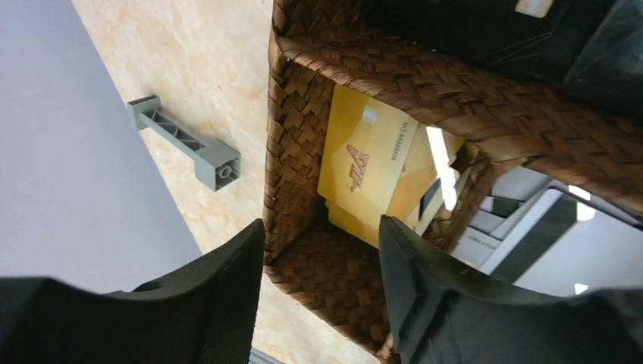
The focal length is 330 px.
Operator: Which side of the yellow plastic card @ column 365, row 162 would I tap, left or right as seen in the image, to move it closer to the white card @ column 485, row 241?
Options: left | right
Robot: left
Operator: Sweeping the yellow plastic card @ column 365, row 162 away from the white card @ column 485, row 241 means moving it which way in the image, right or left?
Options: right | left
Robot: left
